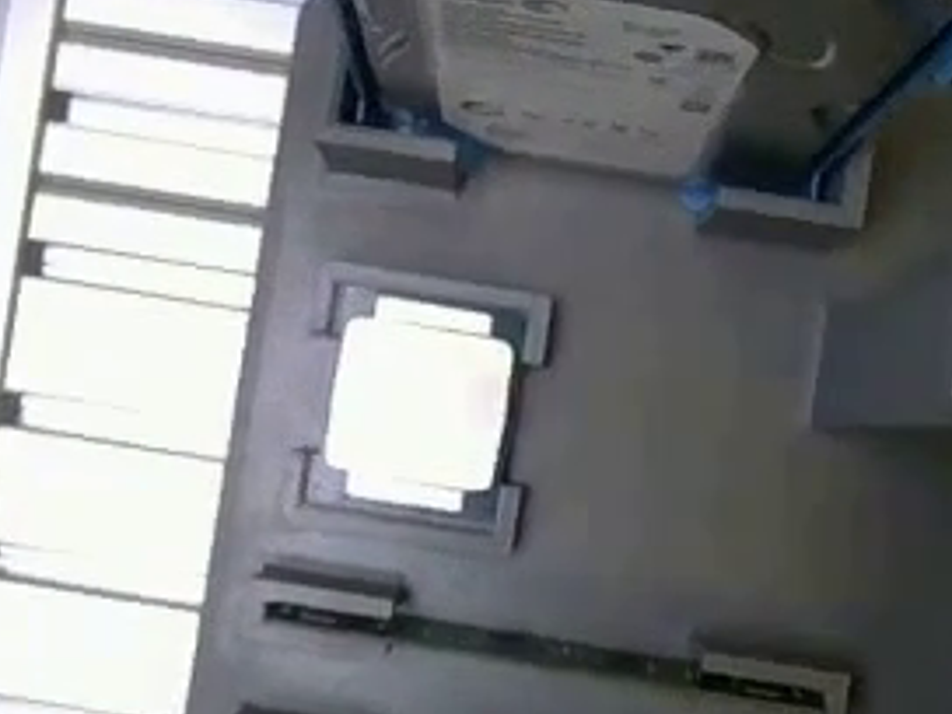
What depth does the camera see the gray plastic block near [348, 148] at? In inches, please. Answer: The camera is 12.4 inches from the gray plastic block near [348, 148].
